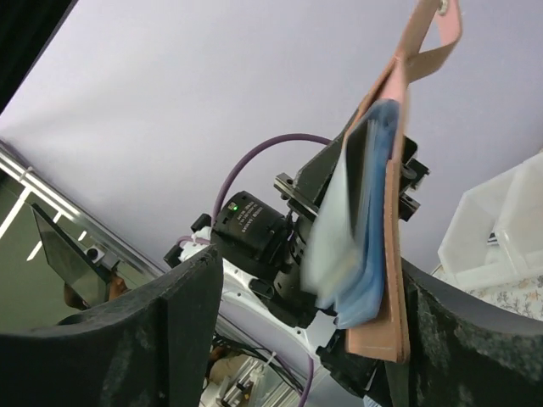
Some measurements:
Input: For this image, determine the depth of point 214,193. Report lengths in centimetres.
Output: approximately 81.6 centimetres
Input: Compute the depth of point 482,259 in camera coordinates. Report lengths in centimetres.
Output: approximately 57.3 centimetres
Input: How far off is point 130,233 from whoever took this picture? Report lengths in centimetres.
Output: approximately 85.7 centimetres
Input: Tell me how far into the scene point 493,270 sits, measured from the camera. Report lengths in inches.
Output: approximately 18.7 inches
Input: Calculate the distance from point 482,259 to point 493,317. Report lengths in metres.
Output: approximately 0.587 metres
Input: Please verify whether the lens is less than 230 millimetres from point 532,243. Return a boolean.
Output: false
